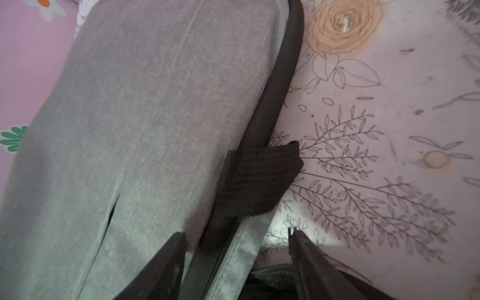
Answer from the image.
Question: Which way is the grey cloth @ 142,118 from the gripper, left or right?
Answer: Left.

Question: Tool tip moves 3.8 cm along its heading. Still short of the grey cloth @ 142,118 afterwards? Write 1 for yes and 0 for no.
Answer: 1

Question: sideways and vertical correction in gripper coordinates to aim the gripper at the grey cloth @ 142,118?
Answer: Left 6.8 cm and up 5.2 cm.

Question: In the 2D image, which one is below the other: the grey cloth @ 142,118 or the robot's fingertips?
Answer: The robot's fingertips.

